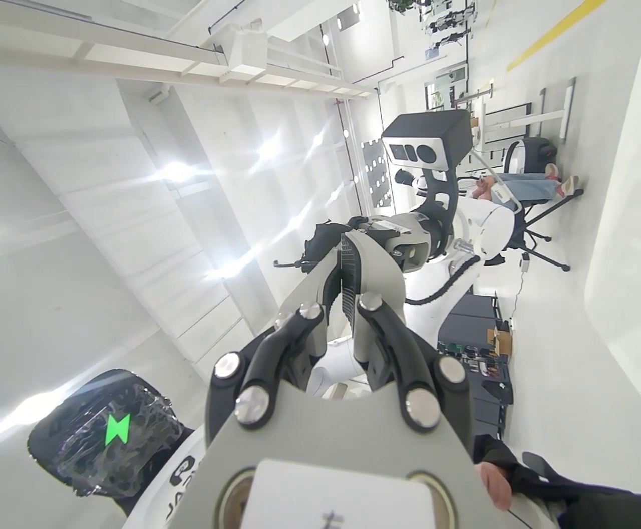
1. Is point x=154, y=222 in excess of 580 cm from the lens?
No
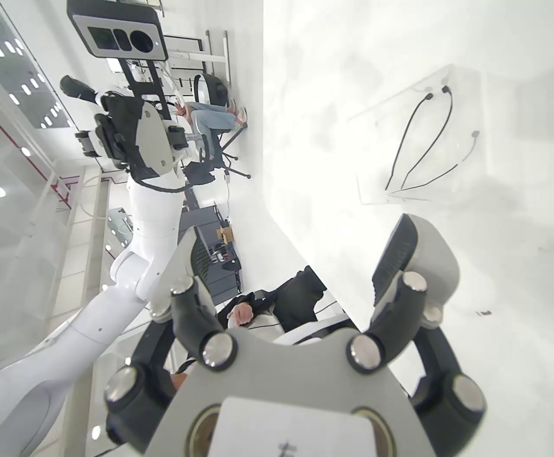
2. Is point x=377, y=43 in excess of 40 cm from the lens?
No
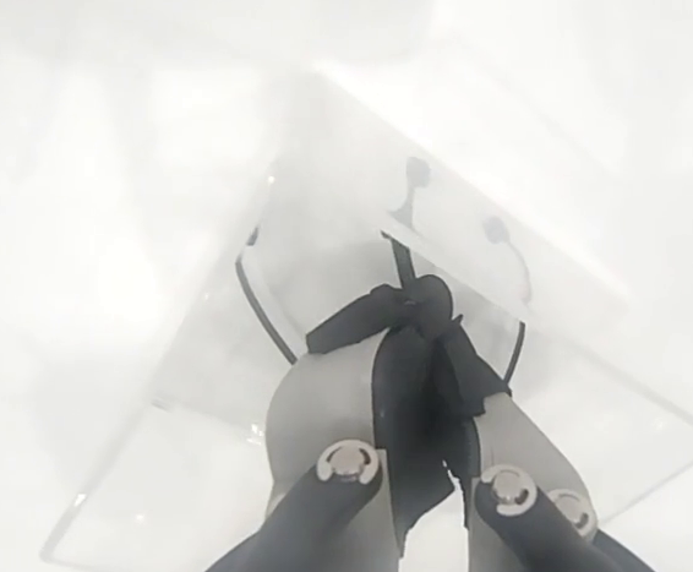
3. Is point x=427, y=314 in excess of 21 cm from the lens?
No
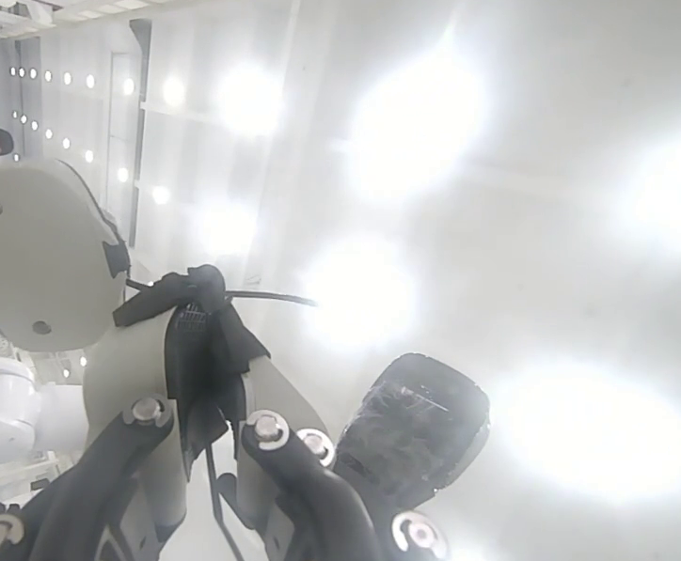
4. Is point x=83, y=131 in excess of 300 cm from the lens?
Yes
